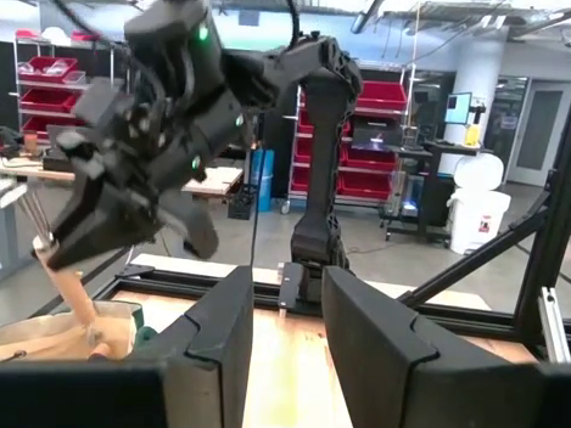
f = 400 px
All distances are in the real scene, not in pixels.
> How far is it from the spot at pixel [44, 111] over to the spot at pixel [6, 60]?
0.70 m
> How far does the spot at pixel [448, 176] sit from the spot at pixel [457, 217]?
0.40 m
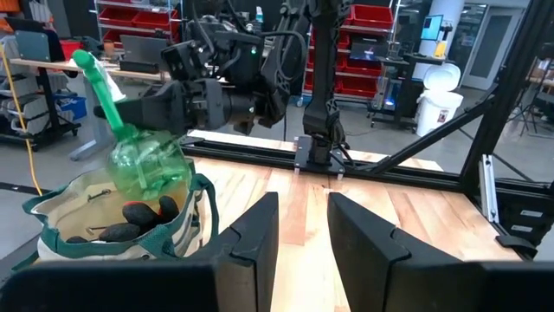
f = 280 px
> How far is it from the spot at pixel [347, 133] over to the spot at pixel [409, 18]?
1.98 m
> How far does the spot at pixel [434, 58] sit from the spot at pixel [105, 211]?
4.00 m
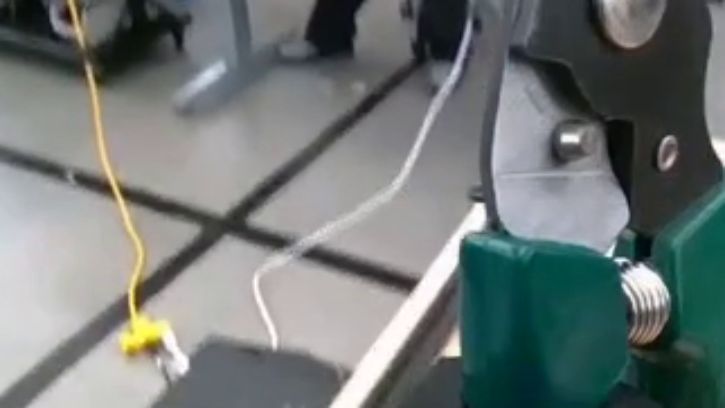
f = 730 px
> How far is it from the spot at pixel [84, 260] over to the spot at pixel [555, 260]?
2.01 m
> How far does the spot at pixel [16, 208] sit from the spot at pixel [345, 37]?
1.35 m
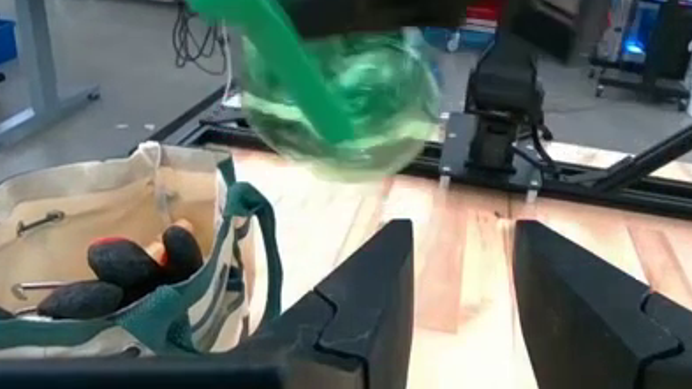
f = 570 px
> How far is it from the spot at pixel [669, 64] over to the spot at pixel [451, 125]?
3.40 m
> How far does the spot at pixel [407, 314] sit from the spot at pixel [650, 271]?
0.56 m
